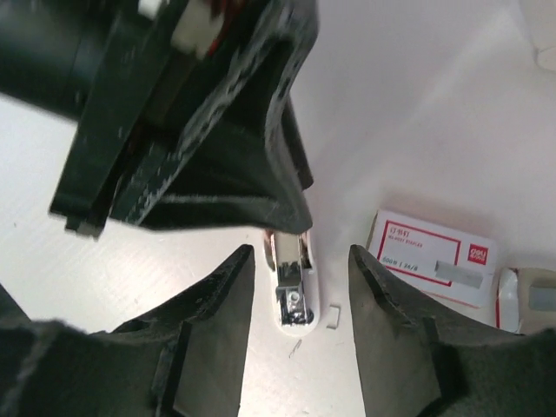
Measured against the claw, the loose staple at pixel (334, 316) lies right.
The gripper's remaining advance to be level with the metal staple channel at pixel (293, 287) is 0.8 inches.
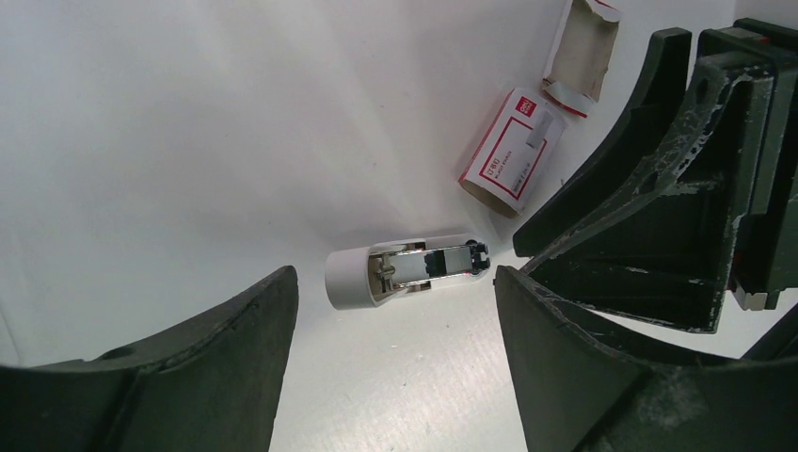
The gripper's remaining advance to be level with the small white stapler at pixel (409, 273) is 1.1 inches.
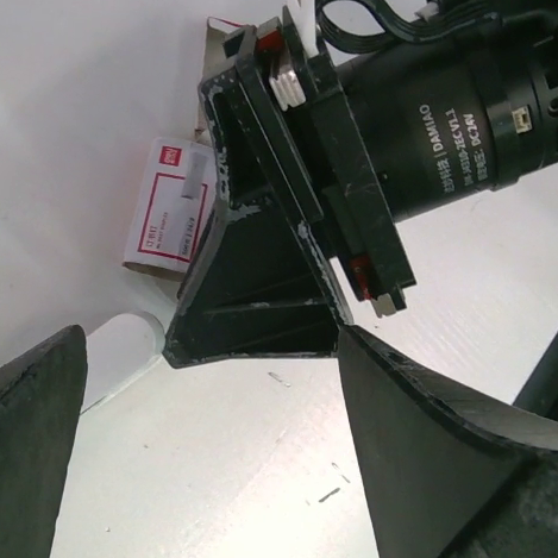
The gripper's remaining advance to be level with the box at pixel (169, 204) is 4.1 inches.
